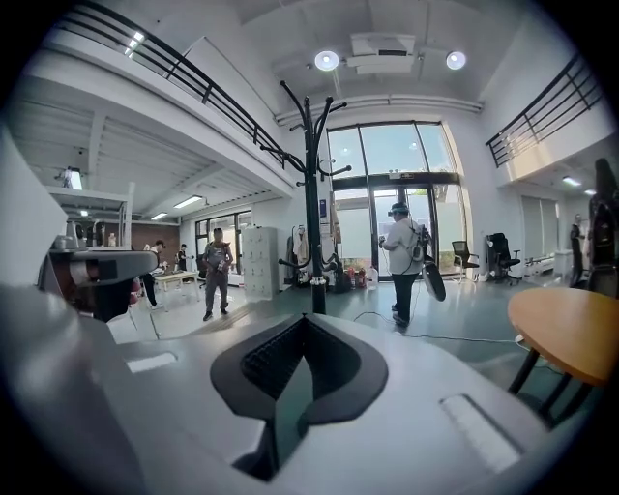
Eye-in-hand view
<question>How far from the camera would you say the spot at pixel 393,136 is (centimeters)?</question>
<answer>308.3cm.</answer>
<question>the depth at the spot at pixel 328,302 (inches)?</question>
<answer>102.2in.</answer>
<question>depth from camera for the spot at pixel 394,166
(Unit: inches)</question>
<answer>122.8in.</answer>
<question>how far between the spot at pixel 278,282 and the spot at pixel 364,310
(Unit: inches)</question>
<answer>90.7in.</answer>
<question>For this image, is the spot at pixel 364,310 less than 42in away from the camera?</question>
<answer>No.</answer>
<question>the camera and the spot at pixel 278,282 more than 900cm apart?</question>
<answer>No.</answer>
